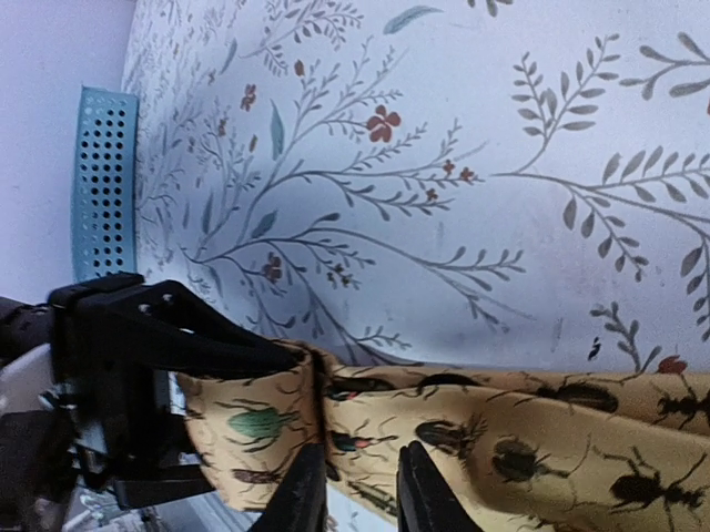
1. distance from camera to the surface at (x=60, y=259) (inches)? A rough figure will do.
It's 23 in away.
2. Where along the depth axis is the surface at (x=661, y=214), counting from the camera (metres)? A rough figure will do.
Close to 0.06 m.
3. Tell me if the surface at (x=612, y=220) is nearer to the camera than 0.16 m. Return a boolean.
true
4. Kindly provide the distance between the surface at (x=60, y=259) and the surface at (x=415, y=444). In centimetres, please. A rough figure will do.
Roughly 77 cm.
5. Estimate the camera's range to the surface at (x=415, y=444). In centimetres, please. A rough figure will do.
Roughly 9 cm.
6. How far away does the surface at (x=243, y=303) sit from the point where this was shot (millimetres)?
It's 202 mm away.
